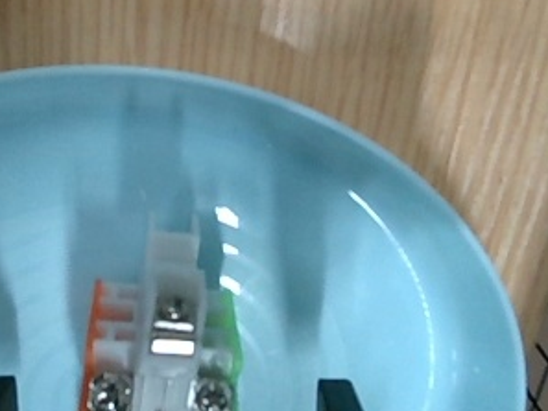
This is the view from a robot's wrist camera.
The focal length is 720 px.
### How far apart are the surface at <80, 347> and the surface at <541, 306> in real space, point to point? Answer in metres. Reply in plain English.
The 3D distance between the surface at <80, 347> and the surface at <541, 306> comes to 0.113 m.

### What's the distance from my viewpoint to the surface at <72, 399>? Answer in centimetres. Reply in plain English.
Measured from the camera, the surface at <72, 399> is 17.5 cm away.

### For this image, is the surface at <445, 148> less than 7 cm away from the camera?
No.

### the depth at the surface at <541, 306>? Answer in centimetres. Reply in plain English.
The distance from the camera to the surface at <541, 306> is 18.4 cm.

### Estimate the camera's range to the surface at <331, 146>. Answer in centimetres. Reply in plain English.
The surface at <331, 146> has a depth from the camera of 13.8 cm.

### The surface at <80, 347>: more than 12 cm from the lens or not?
Yes.

